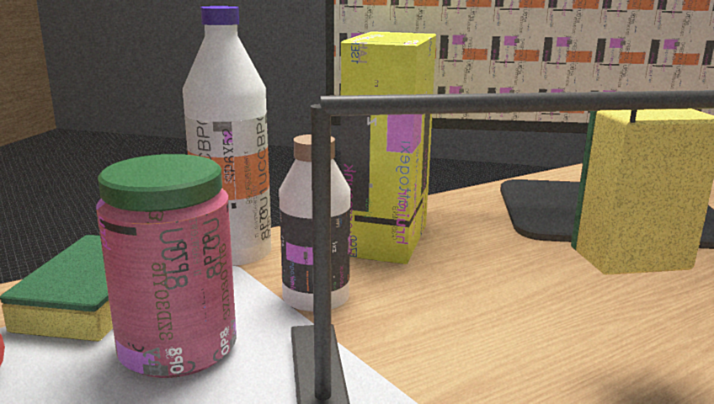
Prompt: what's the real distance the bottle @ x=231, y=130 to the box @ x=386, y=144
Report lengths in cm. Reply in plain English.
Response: ~12.8 cm

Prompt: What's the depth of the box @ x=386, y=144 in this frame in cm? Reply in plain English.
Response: The depth is 52.6 cm.

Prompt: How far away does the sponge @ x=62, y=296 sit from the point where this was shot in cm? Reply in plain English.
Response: Looks like 43.4 cm.

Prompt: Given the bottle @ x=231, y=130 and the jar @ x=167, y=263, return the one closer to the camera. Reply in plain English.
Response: It looks like the jar is nearer.

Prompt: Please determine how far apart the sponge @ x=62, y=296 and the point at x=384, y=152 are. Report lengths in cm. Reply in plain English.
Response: Estimated: 26.7 cm.

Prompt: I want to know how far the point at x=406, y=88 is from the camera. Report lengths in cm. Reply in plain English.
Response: Close to 50.7 cm.

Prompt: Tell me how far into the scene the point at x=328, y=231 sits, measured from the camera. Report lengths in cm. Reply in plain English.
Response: Looks like 32.7 cm.

